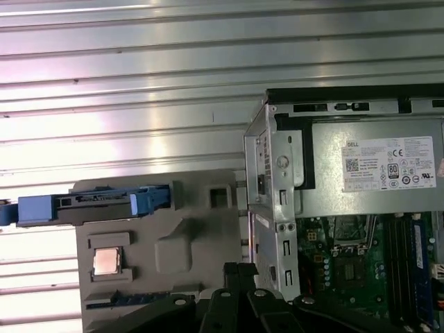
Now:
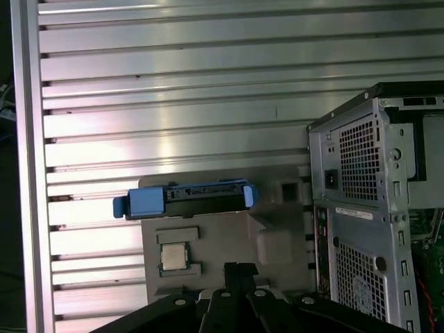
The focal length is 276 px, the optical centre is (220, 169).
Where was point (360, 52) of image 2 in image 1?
[300, 55]
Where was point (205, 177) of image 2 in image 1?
[141, 181]
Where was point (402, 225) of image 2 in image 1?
[287, 234]
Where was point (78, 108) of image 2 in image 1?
[15, 112]
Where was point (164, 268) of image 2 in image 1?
[96, 273]
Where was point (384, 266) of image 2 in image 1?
[275, 275]
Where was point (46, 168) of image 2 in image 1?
out of view
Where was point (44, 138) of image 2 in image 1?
out of view
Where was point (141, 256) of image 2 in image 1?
[76, 261]
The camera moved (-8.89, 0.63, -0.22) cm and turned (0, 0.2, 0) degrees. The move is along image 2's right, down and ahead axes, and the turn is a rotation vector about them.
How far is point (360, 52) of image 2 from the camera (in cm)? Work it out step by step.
In image 1: (300, 55)
Lens distortion: small
With the camera's turn undone = (300, 55) rotated by (0, -0.2, 0) degrees = (299, 55)
Disparity in x = 299 - 360 = -61 px
Pixels from centre = 299 - 220 = 79 px
Depth = (focal length · move right - pixels from centre · move ahead) / disparity = (276 · (-8.89) - 79 · (-0.22)) / (-61) = (-2453.64 - (-17.38)) / (-61) = -2436.26 / (-61) = 39.9 cm
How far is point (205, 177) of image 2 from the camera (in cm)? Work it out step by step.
In image 1: (141, 181)
Lens distortion: small
With the camera's turn undone = (141, 181) rotated by (0, -0.2, 0) degrees = (140, 181)
Disparity in x = 140 - 205 = -65 px
Pixels from centre = 140 - 220 = -80 px
Depth = (focal length · move right - pixels from centre · move ahead) / disparity = (276 · (-8.89) - (-80) · (-0.22)) / (-65) = (-2453.64 - 17.6) / (-65) = -2471.24 / (-65) = 38.0 cm
